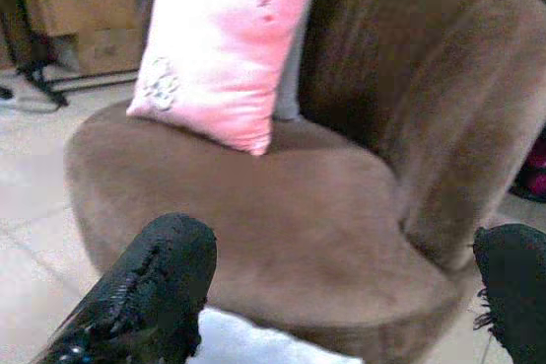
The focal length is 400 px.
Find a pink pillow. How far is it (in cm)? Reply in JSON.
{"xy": [224, 22], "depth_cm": 61.4}
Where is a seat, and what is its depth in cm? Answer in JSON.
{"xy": [432, 76], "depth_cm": 66.6}
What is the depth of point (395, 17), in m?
0.762
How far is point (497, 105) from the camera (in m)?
0.493
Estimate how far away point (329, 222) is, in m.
0.571
